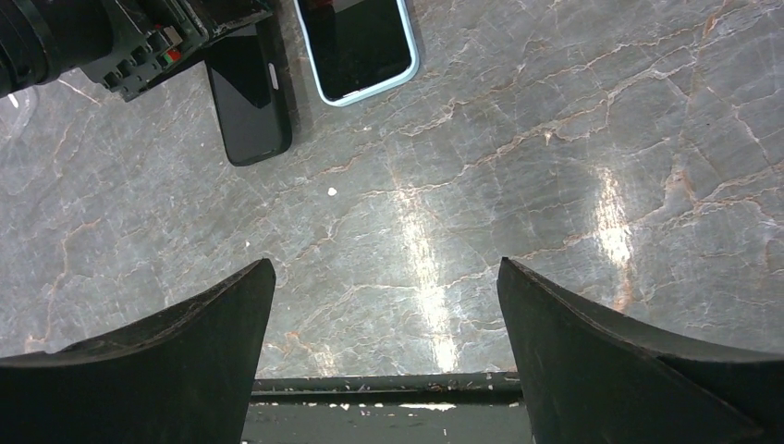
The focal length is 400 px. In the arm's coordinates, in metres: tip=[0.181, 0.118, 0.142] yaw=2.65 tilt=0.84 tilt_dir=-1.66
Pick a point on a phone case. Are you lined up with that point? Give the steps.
Phone case: pixel (410, 73)
Spot straight below the gripper: (465, 223)
Offset right in the picture ≈ -0.036 m
Offset up in the picture ≈ 0.100 m
Picture right, in the arm's axes = (cos(yaw), sin(yaw)) = (cos(2.65), sin(2.65)) = (-0.882, 0.472)
Picture up, in the arm's axes = (-sin(yaw), cos(yaw)) = (-0.472, -0.882)
Move = offset right × picture right + offset up × picture up = -0.036 × (-0.882, 0.472) + 0.100 × (-0.472, -0.882) = (-0.015, -0.105) m
New position = tip + move = (0.181, 0.118) + (-0.015, -0.105) = (0.166, 0.013) m
Distance to move = √((-0.015)² + (-0.105)²) = 0.106 m
Lined up (within 0.02 m)? 0.106 ≥ 0.02, so no
